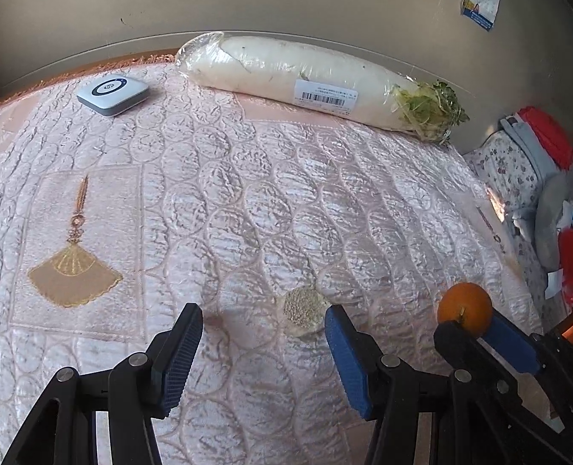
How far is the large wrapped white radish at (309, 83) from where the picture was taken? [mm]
218 millimeters from the camera.
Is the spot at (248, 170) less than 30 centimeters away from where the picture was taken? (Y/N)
Y
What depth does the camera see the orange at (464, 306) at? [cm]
Approximately 10.4 centimeters.
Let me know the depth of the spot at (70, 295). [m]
Around 0.112 meters.
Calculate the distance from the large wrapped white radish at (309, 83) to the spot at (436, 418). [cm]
Close to 25.6 centimeters.
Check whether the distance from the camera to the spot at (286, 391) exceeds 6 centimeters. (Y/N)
Y
